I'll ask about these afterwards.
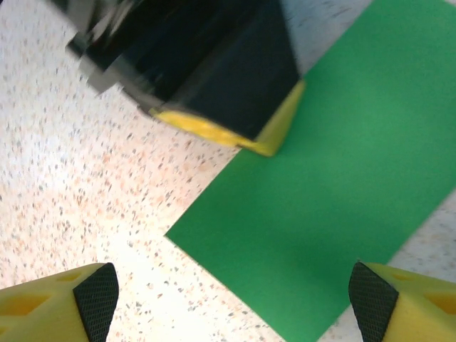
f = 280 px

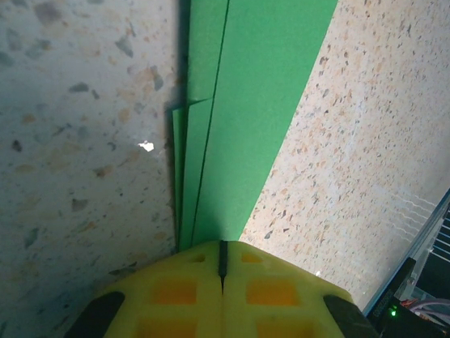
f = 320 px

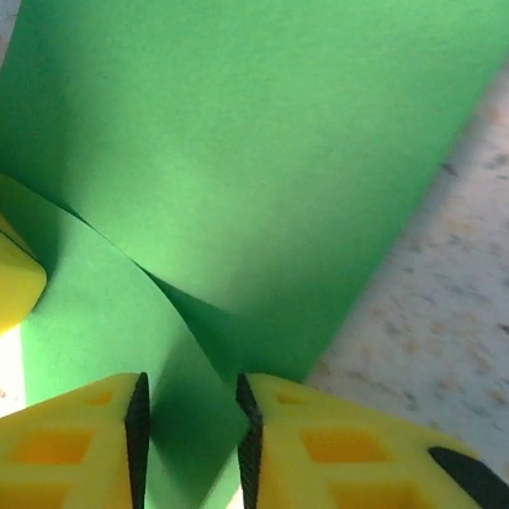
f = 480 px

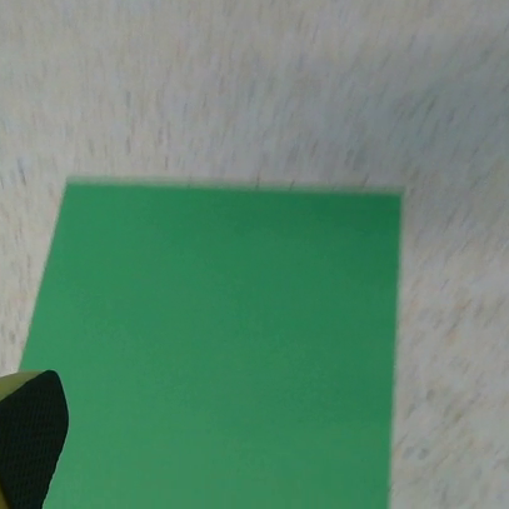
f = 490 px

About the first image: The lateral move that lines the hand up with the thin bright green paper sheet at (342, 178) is 0.061 meters to the right.
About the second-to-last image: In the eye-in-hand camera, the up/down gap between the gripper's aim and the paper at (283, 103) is 0.051 meters up.
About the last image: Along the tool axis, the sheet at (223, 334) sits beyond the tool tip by 0.125 meters.
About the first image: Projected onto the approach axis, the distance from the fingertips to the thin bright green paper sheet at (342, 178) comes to 0.069 meters.
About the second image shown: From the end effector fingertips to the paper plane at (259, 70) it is 0.055 meters.
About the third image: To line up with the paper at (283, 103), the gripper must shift right.
